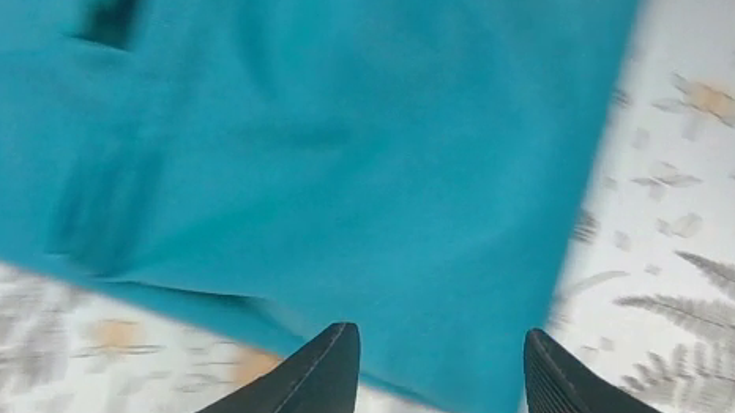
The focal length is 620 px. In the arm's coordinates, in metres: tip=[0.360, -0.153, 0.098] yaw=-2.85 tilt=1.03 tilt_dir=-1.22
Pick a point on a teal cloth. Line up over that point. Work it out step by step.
Teal cloth: at (267, 111)
Where the gripper would land: (457, 346)
Offset right in the picture ≈ -0.068 m
Offset up in the picture ≈ 0.084 m
Picture right, in the arm's axes = (cos(yaw), sin(yaw)) = (cos(-2.85), sin(-2.85)) = (-0.958, -0.287)
Picture up, in the arm's axes = (-sin(yaw), cos(yaw)) = (0.287, -0.958)
Move = offset right × picture right + offset up × picture up = -0.068 × (-0.958, -0.287) + 0.084 × (0.287, -0.958) = (0.089, -0.061) m
New position = tip + move = (0.360, -0.153) + (0.089, -0.061) = (0.449, -0.214) m
Distance to move = √(0.089² + (-0.061)²) = 0.108 m
Lined up before moving (within 0.02 m)? 0.108 ≥ 0.02, so no
